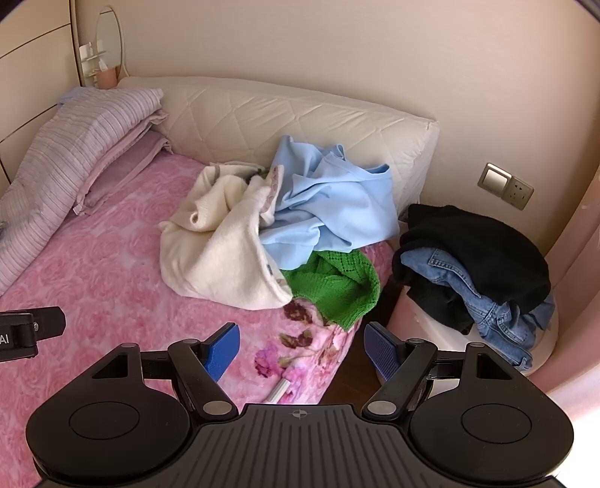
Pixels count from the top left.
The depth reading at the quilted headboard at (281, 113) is 68.9 centimeters.
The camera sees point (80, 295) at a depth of 56.7 centimeters.
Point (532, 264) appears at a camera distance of 42.3 centimeters.
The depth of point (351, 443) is 4.7 centimeters.
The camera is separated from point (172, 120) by 84.7 centimeters.
